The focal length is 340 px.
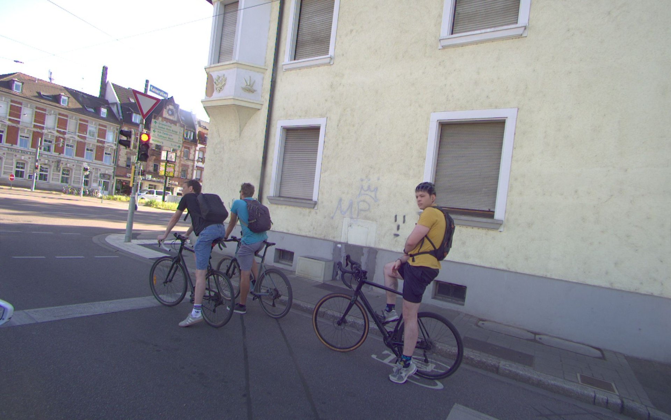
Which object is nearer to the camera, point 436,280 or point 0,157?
point 436,280

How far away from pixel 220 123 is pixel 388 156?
17.5ft

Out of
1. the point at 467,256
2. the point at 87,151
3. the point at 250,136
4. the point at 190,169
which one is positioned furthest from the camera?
the point at 190,169

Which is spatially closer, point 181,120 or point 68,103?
point 68,103

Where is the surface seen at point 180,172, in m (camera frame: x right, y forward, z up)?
(-29.10, 64.05, 8.43)

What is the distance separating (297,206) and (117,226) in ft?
32.7

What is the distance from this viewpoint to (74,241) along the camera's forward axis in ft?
30.7

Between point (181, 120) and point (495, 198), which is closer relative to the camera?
point (495, 198)

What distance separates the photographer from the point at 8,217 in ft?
39.7

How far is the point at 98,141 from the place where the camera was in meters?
52.0

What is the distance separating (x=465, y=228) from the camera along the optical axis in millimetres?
6243

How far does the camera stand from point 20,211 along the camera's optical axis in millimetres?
14477

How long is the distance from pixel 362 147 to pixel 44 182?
57129 millimetres

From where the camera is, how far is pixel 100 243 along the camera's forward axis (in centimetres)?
972

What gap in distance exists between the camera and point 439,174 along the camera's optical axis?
683 centimetres

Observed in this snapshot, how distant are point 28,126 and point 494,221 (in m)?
59.3

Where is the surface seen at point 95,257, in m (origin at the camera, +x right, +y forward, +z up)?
(-5.33, 7.60, -0.81)

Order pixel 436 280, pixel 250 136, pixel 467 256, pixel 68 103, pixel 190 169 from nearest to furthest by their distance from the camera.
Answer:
pixel 436 280, pixel 467 256, pixel 250 136, pixel 68 103, pixel 190 169

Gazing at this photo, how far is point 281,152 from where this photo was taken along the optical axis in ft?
29.1

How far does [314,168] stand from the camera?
8.45m

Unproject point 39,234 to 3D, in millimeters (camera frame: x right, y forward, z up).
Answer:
(-8224, 9522, -408)

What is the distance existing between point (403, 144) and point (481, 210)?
1987 millimetres

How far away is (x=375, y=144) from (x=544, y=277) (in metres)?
3.97
